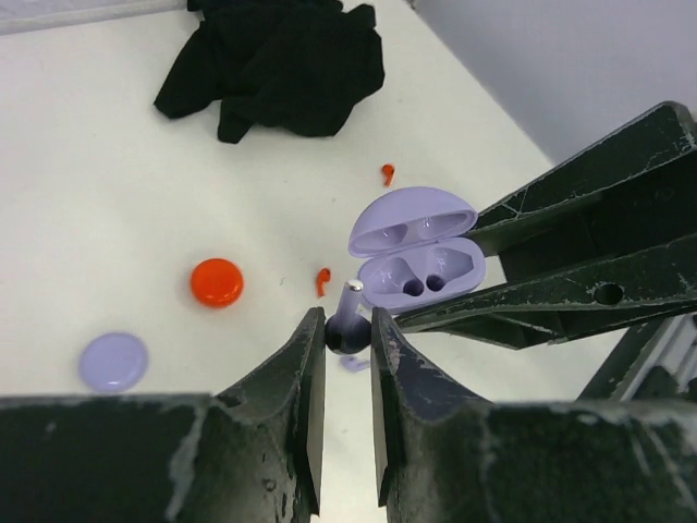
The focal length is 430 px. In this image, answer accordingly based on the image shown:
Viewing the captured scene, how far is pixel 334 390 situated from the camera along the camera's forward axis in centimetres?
40.9

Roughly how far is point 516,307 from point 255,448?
5.24 inches

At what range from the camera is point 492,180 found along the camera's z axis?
0.625m

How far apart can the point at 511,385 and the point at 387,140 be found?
35.0 centimetres

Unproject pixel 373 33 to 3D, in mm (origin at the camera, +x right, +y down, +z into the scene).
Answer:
(21, -267, 496)

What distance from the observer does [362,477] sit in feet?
1.256

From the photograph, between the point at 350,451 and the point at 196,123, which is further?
the point at 196,123

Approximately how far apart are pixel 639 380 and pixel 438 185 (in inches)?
14.41

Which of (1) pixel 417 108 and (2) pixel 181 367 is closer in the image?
(2) pixel 181 367

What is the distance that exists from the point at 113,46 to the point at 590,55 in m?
0.667

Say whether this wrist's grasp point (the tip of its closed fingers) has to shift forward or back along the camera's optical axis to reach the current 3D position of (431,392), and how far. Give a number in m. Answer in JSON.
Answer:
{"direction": "back", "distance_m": 0.072}

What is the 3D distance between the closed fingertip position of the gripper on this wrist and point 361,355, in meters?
0.292

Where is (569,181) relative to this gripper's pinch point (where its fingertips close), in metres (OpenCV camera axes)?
(0.084, -0.049, 0.012)

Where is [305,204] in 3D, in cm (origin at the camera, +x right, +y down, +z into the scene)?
(-5.7, -6.5, 49.2)

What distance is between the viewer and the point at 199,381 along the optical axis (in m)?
0.371

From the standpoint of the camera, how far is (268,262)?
0.444m

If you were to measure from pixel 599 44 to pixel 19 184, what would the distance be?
76.7cm

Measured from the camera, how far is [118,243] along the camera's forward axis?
1.309 ft

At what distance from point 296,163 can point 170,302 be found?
0.725 ft

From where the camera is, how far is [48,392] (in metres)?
0.330

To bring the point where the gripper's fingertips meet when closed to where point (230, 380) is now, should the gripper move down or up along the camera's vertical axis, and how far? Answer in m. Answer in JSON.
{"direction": "down", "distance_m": 0.089}

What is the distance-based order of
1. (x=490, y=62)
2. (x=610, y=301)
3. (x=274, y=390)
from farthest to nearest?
(x=490, y=62), (x=610, y=301), (x=274, y=390)

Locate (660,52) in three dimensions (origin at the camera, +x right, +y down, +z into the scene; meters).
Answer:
(0.425, -0.289, 0.585)

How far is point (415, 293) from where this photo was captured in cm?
15.5

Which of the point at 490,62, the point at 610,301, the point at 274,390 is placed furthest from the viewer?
the point at 490,62

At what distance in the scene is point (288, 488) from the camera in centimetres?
6.3
